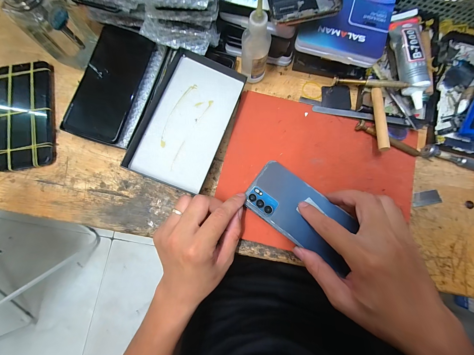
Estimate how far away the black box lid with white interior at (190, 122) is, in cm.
26.4
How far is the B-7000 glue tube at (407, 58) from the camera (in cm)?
27.3
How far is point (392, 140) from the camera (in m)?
0.27
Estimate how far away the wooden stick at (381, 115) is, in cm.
25.9
